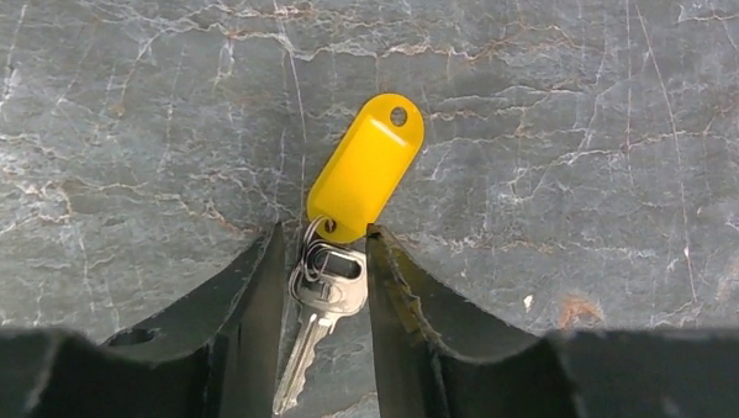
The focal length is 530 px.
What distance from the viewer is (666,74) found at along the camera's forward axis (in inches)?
7.91

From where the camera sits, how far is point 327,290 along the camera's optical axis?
162 millimetres

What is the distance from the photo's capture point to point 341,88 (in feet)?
0.51

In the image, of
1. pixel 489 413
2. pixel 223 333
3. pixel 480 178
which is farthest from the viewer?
pixel 480 178

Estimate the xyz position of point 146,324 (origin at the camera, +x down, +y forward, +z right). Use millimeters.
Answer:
(18, 81, -34)

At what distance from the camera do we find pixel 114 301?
0.462ft

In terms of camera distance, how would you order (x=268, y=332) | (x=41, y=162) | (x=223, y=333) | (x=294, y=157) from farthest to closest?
1. (x=294, y=157)
2. (x=41, y=162)
3. (x=268, y=332)
4. (x=223, y=333)

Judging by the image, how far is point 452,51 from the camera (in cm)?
16.8

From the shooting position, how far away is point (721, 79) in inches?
8.30

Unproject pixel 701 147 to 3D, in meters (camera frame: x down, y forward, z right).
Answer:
(-0.024, 0.211, 0.126)

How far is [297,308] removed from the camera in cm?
16.0

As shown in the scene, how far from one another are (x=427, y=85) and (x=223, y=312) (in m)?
0.11

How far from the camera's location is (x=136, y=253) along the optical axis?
0.464 ft

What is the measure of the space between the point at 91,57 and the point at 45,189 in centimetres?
3.6

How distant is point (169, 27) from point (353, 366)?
11.4cm

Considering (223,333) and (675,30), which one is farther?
(675,30)

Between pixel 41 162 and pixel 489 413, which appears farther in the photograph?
pixel 41 162

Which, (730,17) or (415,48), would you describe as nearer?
(415,48)

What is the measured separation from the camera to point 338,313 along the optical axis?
16.4cm

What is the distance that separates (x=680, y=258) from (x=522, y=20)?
0.368 feet

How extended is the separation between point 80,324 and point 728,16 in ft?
0.81

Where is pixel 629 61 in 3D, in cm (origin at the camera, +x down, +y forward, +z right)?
(-5.3, 19.4, 9.3)

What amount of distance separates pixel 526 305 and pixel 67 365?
175 mm
